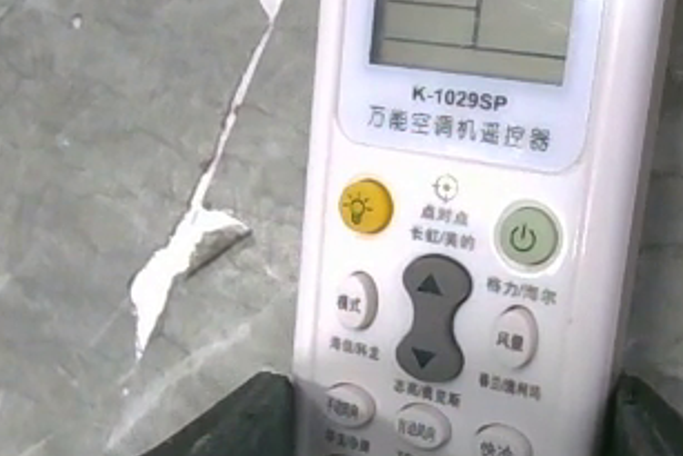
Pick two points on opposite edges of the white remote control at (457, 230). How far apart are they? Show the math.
True size ≈ 4.7 cm
Opposite edges: (306, 211), (633, 253)
Apparent size = √((633 - 306)² + (253 - 211)²) = 330 px
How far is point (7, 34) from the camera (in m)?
0.172
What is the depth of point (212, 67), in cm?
16.4
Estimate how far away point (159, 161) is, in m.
0.169
